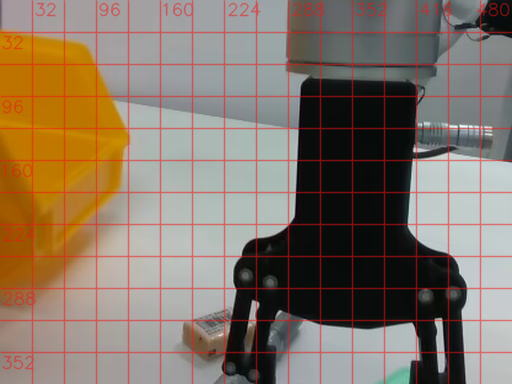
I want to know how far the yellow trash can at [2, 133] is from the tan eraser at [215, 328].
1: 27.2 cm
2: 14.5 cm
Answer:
2: 14.5 cm
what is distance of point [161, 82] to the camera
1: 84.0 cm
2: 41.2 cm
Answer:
1: 84.0 cm
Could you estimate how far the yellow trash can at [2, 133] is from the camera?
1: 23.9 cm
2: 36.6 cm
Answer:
2: 36.6 cm
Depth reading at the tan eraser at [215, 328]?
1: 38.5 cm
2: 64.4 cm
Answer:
1: 38.5 cm
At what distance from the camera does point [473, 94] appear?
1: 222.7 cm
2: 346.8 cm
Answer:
1: 222.7 cm
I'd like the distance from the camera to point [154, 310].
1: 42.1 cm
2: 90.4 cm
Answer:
1: 42.1 cm
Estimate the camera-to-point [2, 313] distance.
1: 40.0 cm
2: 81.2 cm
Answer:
1: 40.0 cm
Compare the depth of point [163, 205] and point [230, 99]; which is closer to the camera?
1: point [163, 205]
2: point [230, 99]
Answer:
1: point [163, 205]
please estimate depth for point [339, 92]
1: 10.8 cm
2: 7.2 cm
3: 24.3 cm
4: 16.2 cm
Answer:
3: 24.3 cm
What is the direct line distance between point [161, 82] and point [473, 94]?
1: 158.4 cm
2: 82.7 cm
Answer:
1: 158.4 cm
